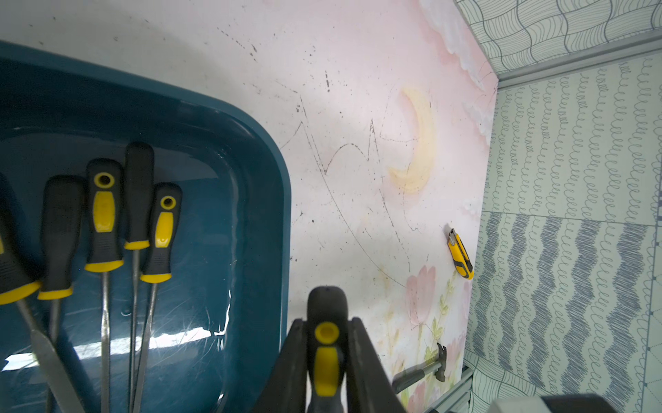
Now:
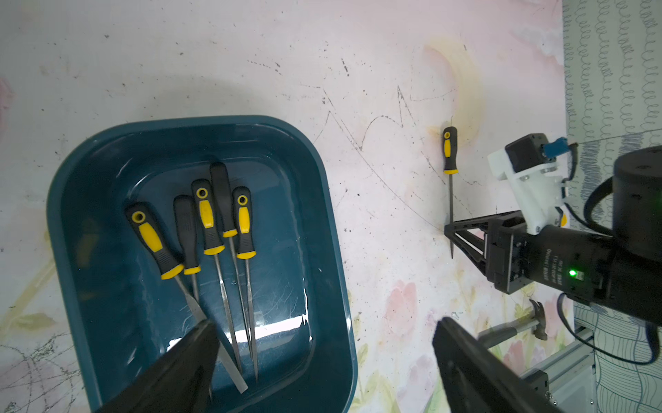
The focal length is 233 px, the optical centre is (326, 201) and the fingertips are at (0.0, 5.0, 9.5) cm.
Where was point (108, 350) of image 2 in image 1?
out of view
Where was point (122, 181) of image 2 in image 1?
out of view
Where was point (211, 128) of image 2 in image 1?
[142, 94]
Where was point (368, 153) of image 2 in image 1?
[331, 178]
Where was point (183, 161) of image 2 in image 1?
[84, 127]
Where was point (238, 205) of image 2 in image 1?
[160, 208]
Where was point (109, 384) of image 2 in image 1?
out of view
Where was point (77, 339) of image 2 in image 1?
out of view
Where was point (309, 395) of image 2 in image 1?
out of view
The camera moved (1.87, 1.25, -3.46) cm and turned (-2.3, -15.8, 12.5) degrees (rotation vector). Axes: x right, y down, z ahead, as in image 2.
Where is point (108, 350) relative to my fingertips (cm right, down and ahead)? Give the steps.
Same point in image 1: out of view, so can't triangulate
Estimated depth ≈ 14.4 cm
Right of the camera ≈ -13.5 cm
Down from the camera ≈ 8.7 cm
Offset = (right, down, depth) − fingertips = (-13.5, 8.7, 14.4) − (0.0, 5.0, 9.5) = (-13.5, 3.7, 4.9) cm
Would closing now pinch that exact spot? no
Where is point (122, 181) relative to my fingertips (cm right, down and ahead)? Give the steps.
Same point in image 1: out of view, so can't triangulate
Estimated depth ≈ 17.9 cm
Right of the camera = (x − centre x) × depth ÷ focal length = (122 − 326) × 17.9 ÷ 233 = -15.7 cm
Down from the camera = (y − centre y) × depth ÷ focal length = (181 − 201) × 17.9 ÷ 233 = -1.5 cm
Offset = (right, down, depth) − fingertips = (-15.7, -1.5, 17.9) − (0.0, 5.0, 9.5) = (-15.7, -6.5, 8.4) cm
Would closing now pinch that exact spot? no
